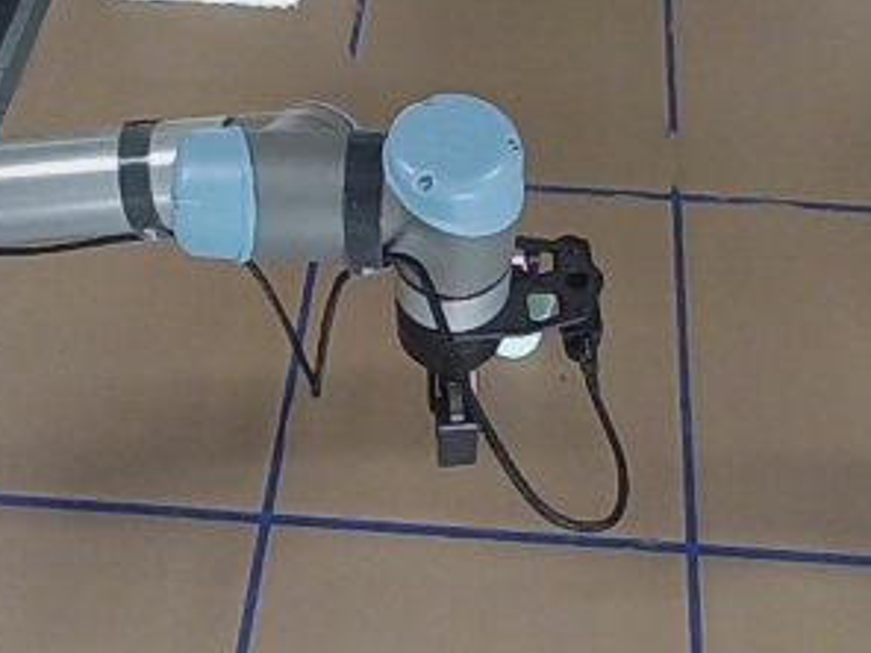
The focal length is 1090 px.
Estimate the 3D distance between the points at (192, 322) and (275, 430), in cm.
15.9
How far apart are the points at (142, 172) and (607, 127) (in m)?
0.702
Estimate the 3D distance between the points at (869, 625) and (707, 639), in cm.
14.6
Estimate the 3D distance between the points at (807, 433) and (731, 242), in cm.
23.2
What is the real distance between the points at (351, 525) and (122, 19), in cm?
74.3
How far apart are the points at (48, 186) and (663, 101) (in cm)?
80.3
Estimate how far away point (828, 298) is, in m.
1.161
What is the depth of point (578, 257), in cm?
72.7
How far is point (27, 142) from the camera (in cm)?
72.9
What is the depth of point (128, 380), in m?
1.104
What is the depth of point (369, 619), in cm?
97.0
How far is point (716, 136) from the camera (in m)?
1.290
